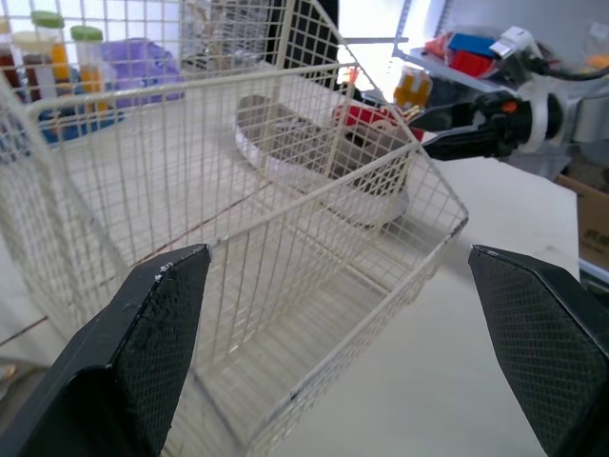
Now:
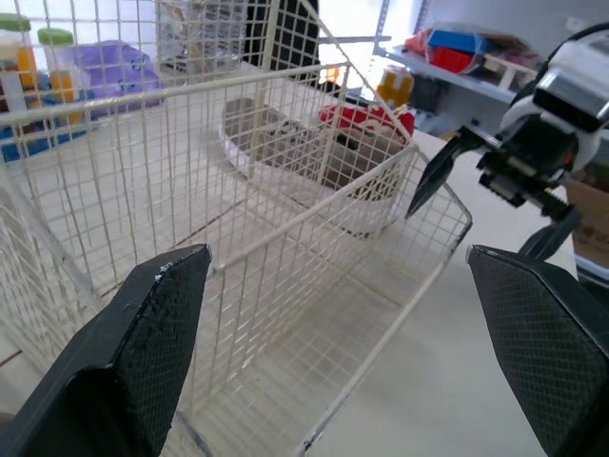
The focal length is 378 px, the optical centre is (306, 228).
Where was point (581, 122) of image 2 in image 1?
moved
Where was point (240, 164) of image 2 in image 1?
[252, 157]
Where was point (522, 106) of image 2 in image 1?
moved
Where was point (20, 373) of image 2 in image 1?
[45, 337]
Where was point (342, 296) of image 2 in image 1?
[340, 284]
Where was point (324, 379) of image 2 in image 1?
[318, 357]
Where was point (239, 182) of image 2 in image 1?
[250, 174]
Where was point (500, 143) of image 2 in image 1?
moved
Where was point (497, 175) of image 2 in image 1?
moved
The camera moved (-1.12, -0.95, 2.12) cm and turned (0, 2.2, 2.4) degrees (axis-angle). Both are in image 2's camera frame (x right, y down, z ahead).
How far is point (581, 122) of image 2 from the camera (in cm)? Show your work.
Match in image 1: it moved, so can't triangulate
Depth ≈ 21.9 cm
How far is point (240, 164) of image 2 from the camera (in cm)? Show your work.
Match in image 1: (252, 157)
Lens distortion: small
Without the rotation = (252, 157) rotated by (0, -2.2, -2.4) degrees = (234, 159)
Parallax in x = 234 - 240 = -6 px, too small to triangulate
Depth ≈ 42.0 cm
